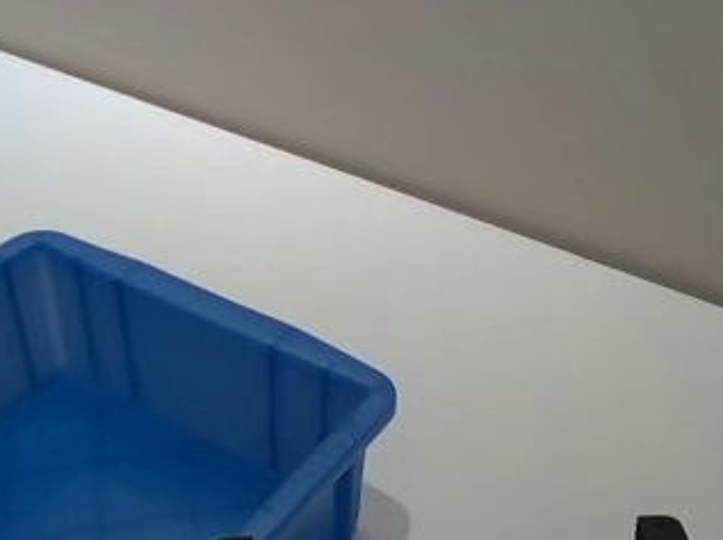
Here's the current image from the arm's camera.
distance from camera to pixel (530, 336)? (in inches) Just the number. -> 17.7
What's the camera depth reading for the box at pixel (313, 374)? (in inches) Just the number. -> 12.6
What depth would a depth sensor at the camera report for pixel (680, 197)? (in inches) Just the number. -> 19.0
Seen from the camera, which is farther off, pixel (354, 450) or pixel (496, 336)? -> pixel (496, 336)
Guess how far pixel (705, 475) is from the lens. (in inches) Just the number. -> 15.0
Please report the distance between the lens and pixel (108, 367). (in inches) Just the number. -> 15.2
Work out how far pixel (603, 372) is from the camera's viewpoint. (in inches) Just the number. -> 16.9
